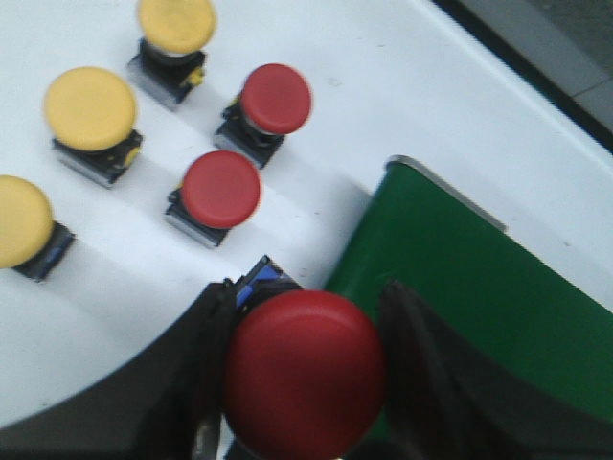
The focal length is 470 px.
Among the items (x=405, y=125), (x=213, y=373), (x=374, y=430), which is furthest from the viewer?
(x=405, y=125)

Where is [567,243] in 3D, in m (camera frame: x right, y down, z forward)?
(0.214, 0.029, 0.390)

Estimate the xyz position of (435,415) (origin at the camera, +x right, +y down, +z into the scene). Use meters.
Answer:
(0.023, 0.036, 0.083)

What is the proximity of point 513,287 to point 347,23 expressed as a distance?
222mm

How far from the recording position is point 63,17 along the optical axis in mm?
286

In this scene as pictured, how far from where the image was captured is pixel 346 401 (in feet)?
0.340

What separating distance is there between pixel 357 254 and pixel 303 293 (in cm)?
14.0

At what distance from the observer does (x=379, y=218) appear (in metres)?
0.257

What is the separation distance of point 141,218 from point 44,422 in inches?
8.87

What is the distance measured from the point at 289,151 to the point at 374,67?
10.1 centimetres

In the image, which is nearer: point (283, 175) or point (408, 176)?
point (408, 176)

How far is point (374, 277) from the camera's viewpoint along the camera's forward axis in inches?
9.75

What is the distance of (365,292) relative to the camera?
0.244 meters

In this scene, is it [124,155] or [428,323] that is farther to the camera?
[124,155]

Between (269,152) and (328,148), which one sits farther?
(328,148)

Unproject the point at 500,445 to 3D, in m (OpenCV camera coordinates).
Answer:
(0.026, 0.032, 0.063)

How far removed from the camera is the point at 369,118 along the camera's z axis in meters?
0.349

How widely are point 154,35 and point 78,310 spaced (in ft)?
0.498

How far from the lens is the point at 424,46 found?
1.244ft

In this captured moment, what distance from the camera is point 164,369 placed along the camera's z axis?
7.9 cm

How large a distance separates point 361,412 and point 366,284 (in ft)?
0.468

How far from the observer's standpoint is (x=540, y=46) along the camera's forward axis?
0.385m

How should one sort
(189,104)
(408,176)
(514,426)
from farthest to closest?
(189,104), (408,176), (514,426)
